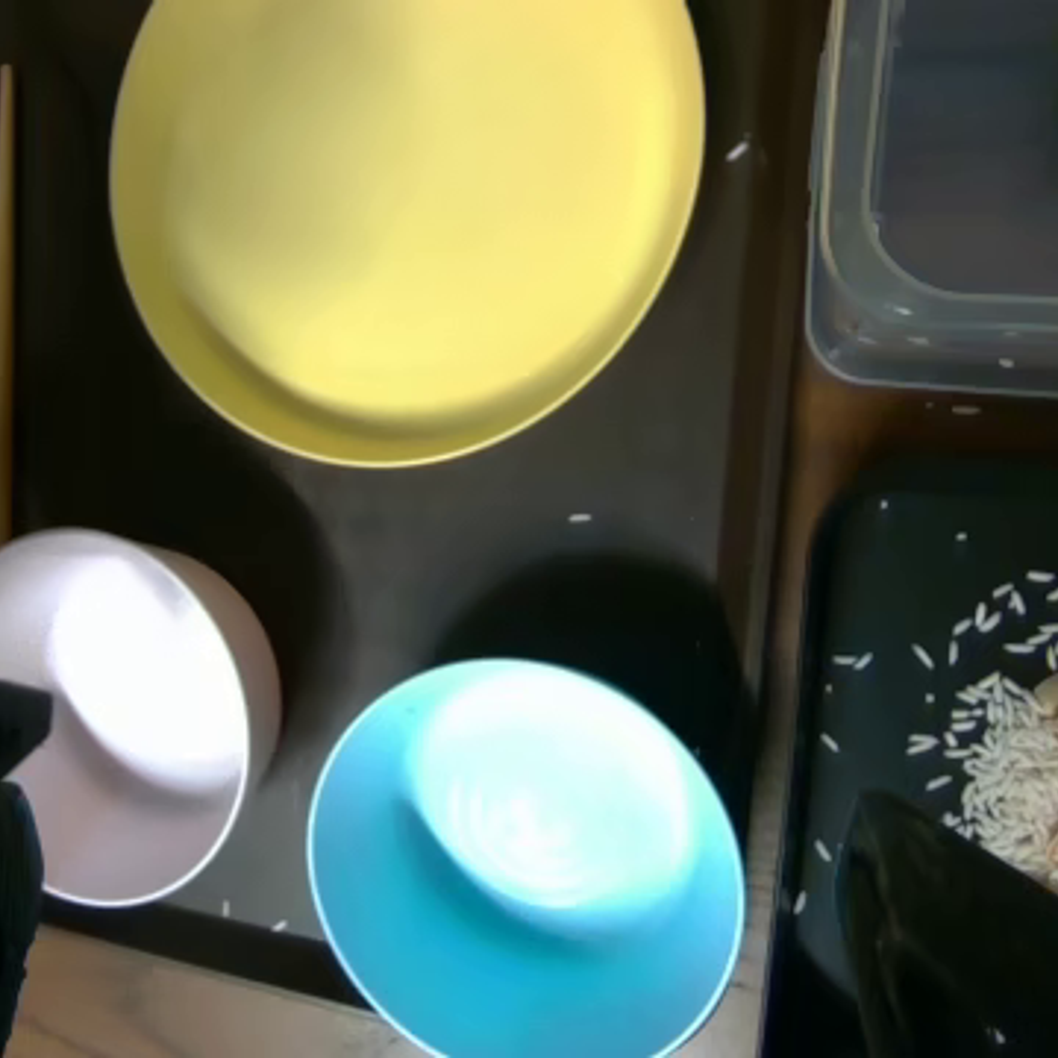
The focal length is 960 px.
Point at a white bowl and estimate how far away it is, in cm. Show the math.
Position in the image: (92, 618)
Edge pixels: (41, 532), (207, 864)
Span in the image = sqrt((207 - 41)**2 + (864 - 532)**2) = 371 px
Actual span ~ 11.8 cm
Depth = focal length * actual span / span in the image = 960 * 11.8 / 371 = 30.5 cm
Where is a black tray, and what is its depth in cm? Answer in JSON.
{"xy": [900, 577], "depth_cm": 26.4}
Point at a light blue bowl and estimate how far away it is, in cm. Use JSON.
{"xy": [489, 985], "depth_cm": 28.7}
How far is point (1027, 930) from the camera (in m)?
0.07
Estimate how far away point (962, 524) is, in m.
0.26
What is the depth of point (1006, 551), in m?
0.26
